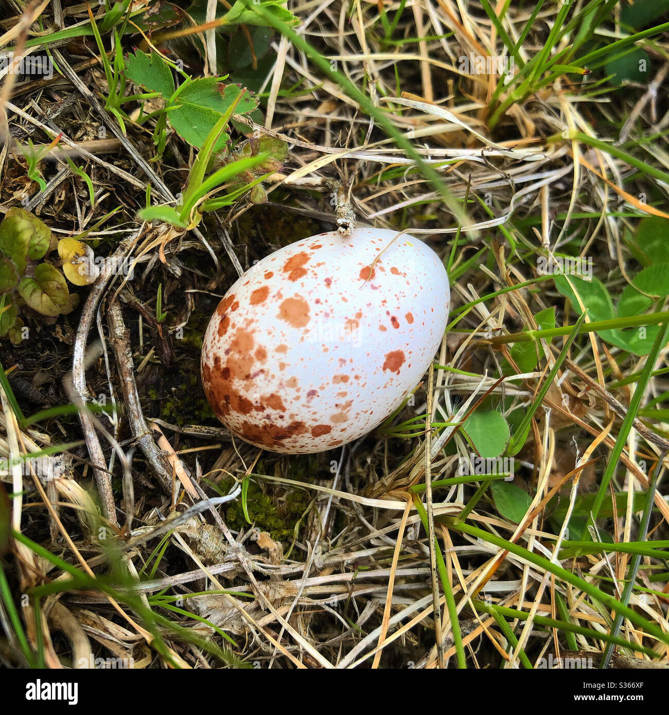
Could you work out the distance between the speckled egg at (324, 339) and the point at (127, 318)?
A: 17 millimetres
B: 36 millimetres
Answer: A
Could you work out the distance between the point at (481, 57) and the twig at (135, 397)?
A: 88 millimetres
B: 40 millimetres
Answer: B
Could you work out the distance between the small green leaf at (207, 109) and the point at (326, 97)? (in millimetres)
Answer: 14 millimetres.
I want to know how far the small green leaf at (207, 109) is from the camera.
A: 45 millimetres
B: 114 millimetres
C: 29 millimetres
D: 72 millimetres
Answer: A
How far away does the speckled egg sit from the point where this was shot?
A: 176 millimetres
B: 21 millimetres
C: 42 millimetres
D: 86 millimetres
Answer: C
